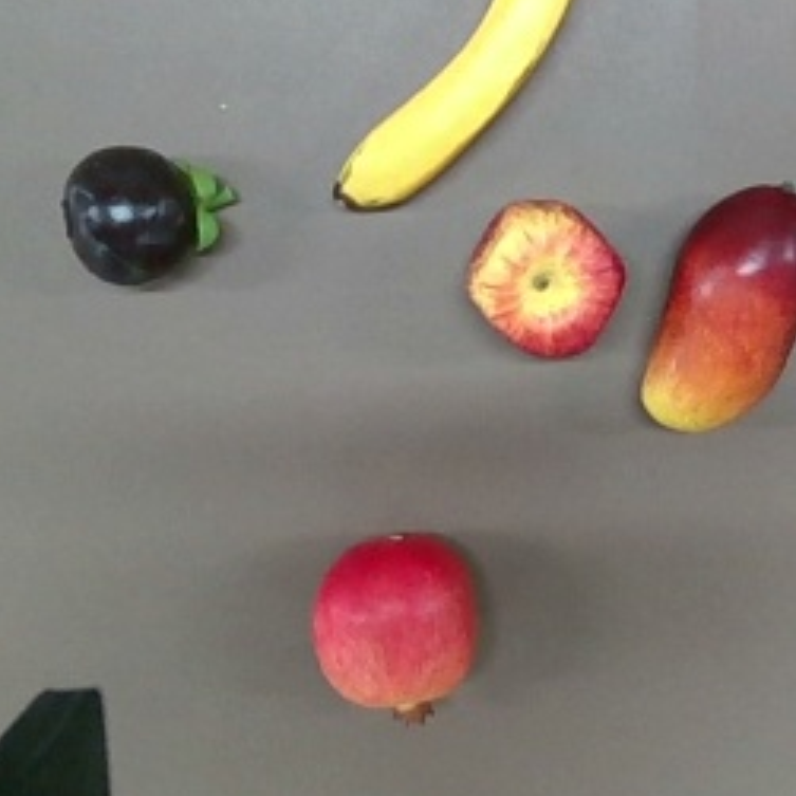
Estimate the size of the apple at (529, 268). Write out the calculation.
Physical span ≈ 6.6 cm
Endpoints: (484, 240), (610, 319)
Span in pixels = √((610 - 484)² + (319 - 240)²) = 149 px
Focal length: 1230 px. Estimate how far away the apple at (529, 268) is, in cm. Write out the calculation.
Distance from the camera = focal length · physical span / span in pixels = 1230 · 6.6 / 149 = 54.5 cm
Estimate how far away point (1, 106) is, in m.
0.577
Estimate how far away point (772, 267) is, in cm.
54.4
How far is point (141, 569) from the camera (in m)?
0.604
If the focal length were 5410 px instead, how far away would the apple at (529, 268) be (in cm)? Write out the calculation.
Distance from the camera = focal length · physical span / span in pixels = 5410 · 6.6 / 149 = 239.6 cm
